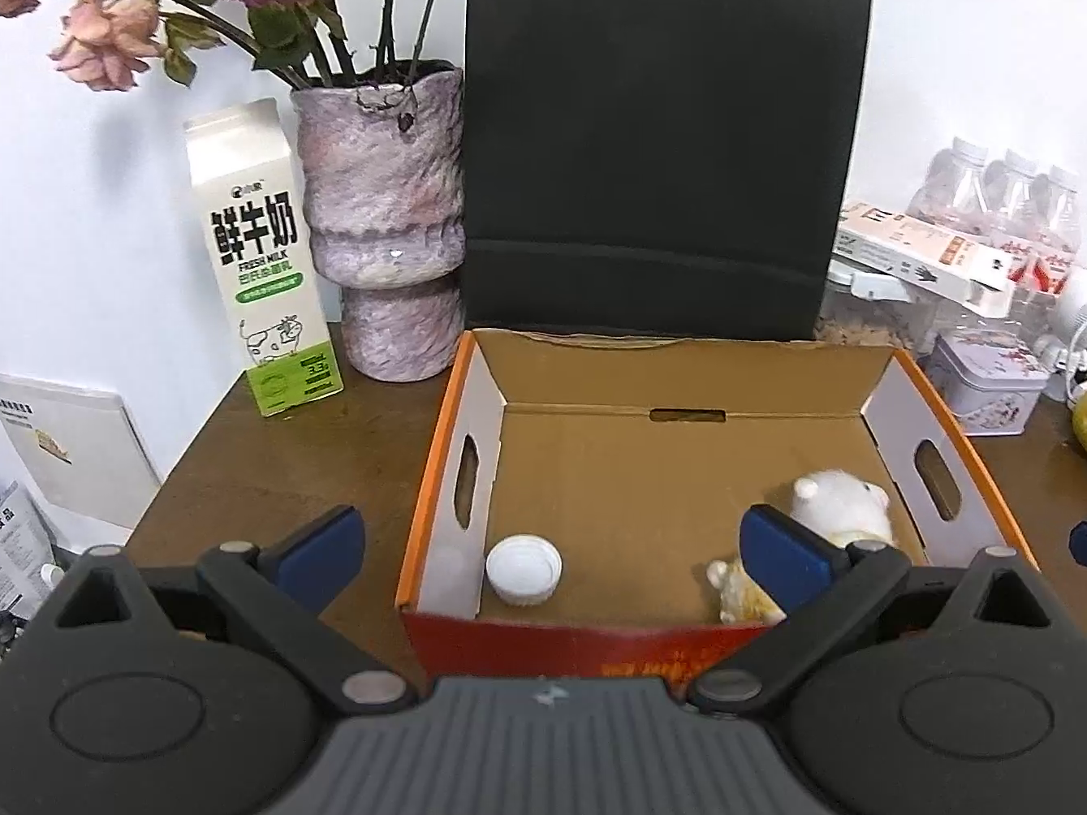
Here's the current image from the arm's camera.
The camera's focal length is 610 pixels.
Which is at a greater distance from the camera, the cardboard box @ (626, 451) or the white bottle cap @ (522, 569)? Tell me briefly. That would be the cardboard box.
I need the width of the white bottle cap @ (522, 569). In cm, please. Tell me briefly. 4.1 cm, roughly.
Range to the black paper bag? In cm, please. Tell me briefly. Roughly 35.6 cm.
